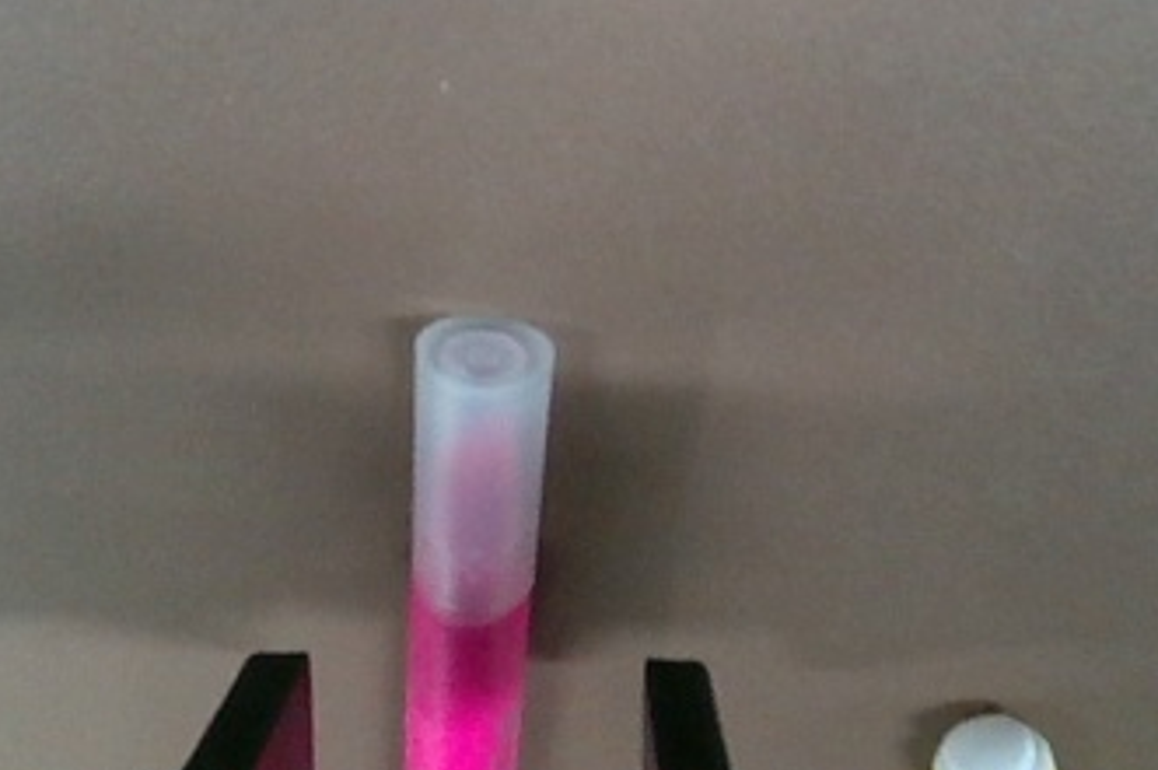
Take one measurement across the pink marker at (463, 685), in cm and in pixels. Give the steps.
Physical size: about 1.5 cm
Endpoints: (407, 684), (522, 687)
Size in pixels = sqrt((522 - 407)^2 + (687 - 684)^2) = 115 px
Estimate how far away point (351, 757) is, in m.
0.198
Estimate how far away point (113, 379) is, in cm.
16.4
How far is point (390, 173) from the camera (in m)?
0.147
